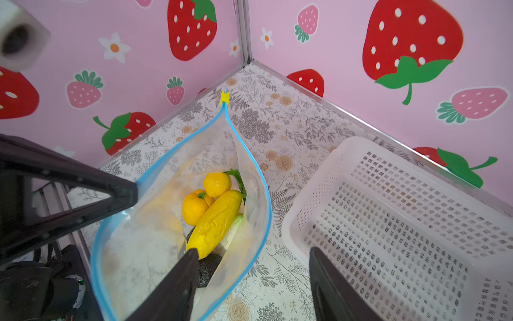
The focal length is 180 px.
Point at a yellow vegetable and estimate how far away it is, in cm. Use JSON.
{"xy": [212, 226], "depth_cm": 29.6}
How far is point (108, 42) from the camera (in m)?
0.432
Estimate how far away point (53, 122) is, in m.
0.439
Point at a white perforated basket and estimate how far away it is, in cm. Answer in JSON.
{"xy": [417, 244], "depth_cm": 36.7}
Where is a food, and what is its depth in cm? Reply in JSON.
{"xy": [198, 201], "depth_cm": 34.0}
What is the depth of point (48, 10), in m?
0.346
